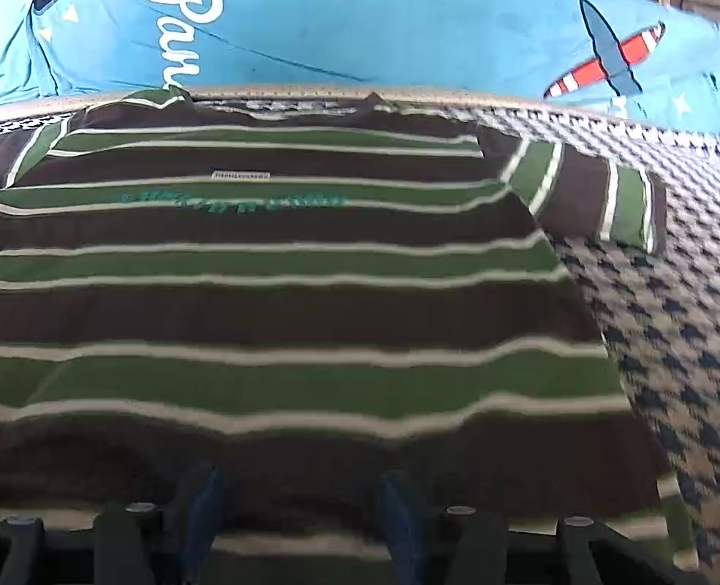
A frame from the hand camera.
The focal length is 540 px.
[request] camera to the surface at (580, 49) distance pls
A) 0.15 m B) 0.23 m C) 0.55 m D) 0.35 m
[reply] C
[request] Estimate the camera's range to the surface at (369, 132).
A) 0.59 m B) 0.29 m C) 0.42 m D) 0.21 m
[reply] C
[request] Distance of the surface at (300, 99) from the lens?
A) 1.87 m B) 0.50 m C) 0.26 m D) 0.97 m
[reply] B
